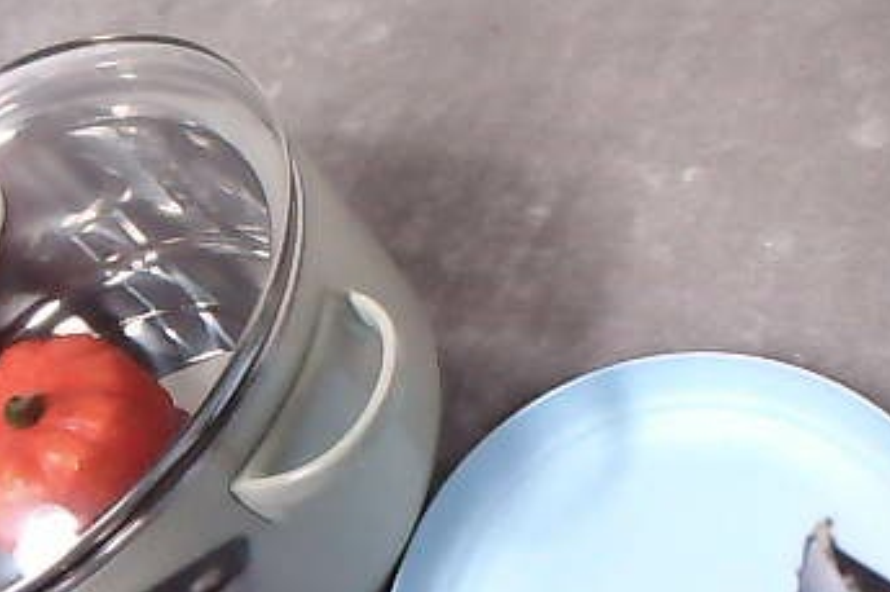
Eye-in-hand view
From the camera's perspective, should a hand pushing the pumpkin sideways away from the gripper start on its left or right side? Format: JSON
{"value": "right"}

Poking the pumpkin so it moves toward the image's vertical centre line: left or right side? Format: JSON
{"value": "left"}

